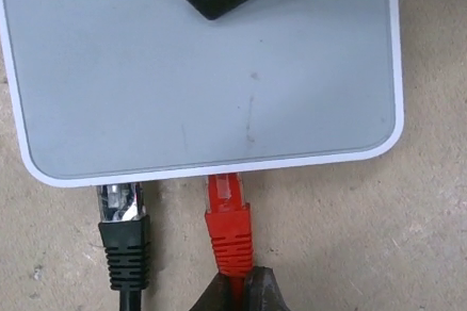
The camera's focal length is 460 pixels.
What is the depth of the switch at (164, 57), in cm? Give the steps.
Real span ≈ 10.1 cm
Endpoints: (5, 65), (400, 47)
Span in pixels = √((400 − 5)² + (65 − 47)²) = 395 px
Depth = focal length × real span ÷ span in pixels = 460 × 10.1 ÷ 395 = 11.8 cm
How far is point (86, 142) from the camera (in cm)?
12.2
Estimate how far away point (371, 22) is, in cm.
11.5
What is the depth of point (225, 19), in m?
0.115
